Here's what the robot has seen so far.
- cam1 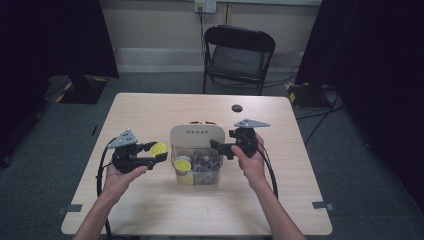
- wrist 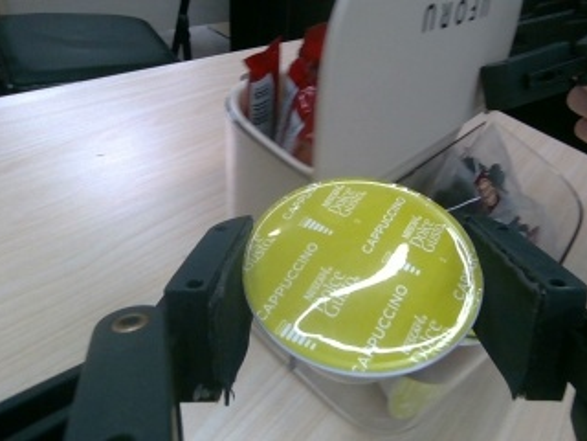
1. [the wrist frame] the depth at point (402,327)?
2.8 in
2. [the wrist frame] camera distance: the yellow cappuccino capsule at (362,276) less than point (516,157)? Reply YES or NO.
YES
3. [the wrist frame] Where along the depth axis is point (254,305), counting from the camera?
3.1 in
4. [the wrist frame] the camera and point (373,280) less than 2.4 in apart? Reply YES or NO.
NO
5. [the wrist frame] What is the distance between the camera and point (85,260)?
10.8 in
